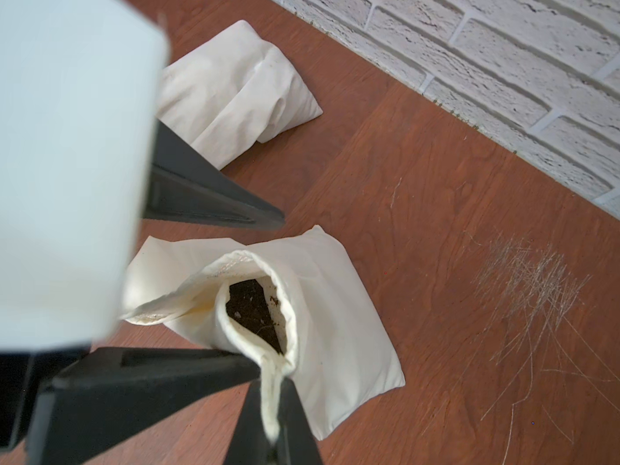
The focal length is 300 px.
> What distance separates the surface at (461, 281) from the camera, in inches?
16.5 in
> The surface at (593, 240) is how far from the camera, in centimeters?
48.0 cm
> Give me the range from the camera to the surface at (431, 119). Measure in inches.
20.4 in
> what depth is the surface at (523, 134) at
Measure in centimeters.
52.0 cm
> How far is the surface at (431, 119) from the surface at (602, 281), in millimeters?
313 mm
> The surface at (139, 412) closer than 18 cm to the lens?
yes
